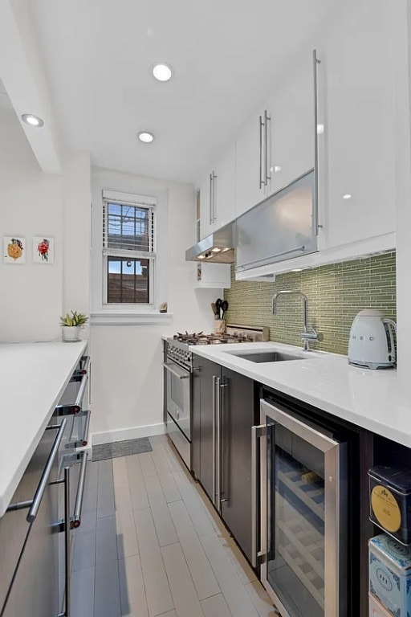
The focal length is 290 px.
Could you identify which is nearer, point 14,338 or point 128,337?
point 14,338

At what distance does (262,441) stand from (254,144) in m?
1.72

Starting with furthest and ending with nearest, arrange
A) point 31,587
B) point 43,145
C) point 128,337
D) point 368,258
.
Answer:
point 128,337
point 43,145
point 368,258
point 31,587

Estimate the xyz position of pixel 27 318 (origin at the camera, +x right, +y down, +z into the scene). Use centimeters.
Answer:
(-135, 8, 222)

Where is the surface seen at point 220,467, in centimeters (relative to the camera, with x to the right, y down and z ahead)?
(8, 87, 160)

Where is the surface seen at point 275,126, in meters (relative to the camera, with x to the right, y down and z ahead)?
(0.39, -1.02, 1.64)

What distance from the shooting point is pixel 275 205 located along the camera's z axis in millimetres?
1639

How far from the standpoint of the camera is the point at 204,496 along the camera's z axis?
1.89 metres

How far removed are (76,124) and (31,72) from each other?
2.58 feet

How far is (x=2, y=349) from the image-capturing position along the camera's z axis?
1881 mm

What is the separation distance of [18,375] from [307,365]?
4.04 ft

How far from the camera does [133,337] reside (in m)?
2.77

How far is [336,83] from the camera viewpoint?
4.02 feet

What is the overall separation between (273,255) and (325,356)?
638 mm

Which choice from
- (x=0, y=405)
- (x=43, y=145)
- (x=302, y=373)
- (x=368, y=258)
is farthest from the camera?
(x=43, y=145)

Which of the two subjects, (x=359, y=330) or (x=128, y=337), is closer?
(x=359, y=330)

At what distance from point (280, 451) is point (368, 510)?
407 mm

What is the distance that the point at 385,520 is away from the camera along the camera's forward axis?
0.67 metres

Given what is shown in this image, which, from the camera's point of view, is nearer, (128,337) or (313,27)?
(313,27)

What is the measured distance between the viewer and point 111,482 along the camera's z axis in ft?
6.72

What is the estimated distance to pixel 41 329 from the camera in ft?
7.38

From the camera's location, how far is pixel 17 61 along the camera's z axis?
1235 mm

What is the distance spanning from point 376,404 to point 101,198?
2.76m
